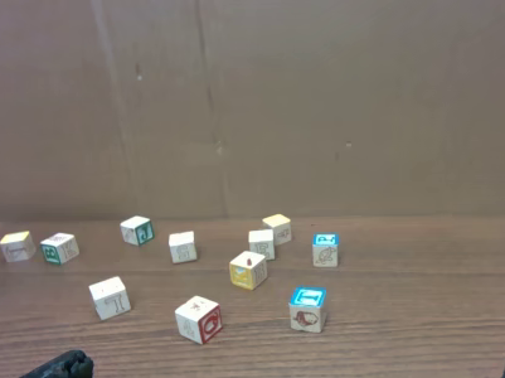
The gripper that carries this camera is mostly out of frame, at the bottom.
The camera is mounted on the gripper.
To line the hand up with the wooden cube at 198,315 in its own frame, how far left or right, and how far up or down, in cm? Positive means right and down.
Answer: -10.2, 16.1
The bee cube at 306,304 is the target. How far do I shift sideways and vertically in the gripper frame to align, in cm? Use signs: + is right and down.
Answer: -0.2, 15.6
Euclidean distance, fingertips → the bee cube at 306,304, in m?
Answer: 0.292
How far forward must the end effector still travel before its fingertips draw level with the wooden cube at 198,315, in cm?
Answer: 23.6
